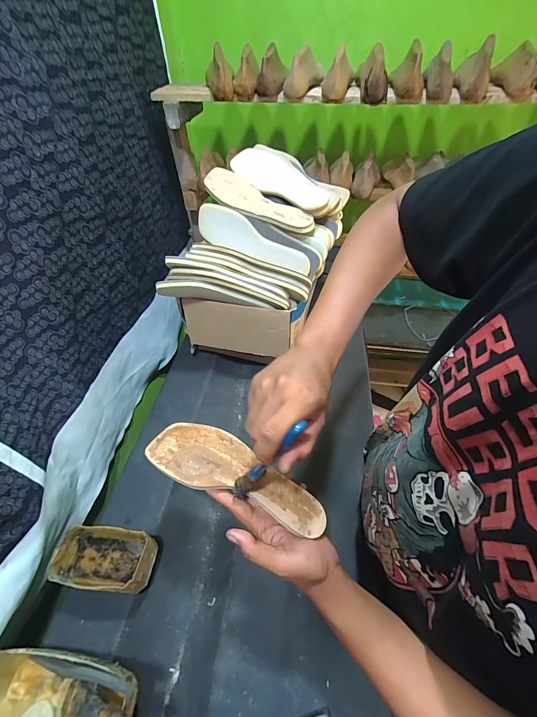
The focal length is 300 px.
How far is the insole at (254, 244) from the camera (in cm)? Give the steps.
Edge pixels: (198, 220), (309, 259)
Real size ~ 22.9 cm
Size in the image = sqrt((309 - 198)**2 + (259 - 220)**2) = 118 px
Depth = focal length * real size / size in the image = 300 * 22.9 / 118 = 58.2 cm
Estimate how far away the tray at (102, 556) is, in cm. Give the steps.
Edge pixels: (53, 554), (154, 564)
Real size ~ 14.7 cm
Size in the image = sqrt((154 - 53)**2 + (564 - 554)**2) = 101 px
Depth = focal length * real size / size in the image = 300 * 14.7 / 101 = 43.7 cm
